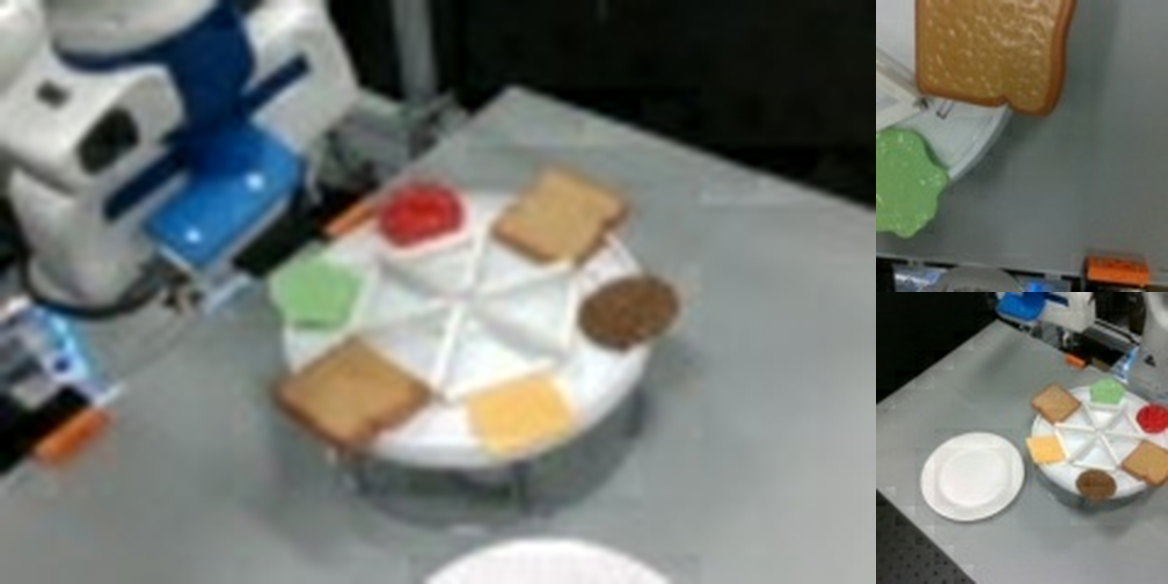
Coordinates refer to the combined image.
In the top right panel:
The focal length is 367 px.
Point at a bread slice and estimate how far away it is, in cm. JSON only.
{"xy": [991, 52], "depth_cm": 19.2}
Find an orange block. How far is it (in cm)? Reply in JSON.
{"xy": [1115, 271], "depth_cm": 35.2}
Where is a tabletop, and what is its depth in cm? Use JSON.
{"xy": [1089, 171], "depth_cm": 32.7}
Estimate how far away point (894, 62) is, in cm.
21.7
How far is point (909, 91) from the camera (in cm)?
20.7
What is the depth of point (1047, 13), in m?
0.179
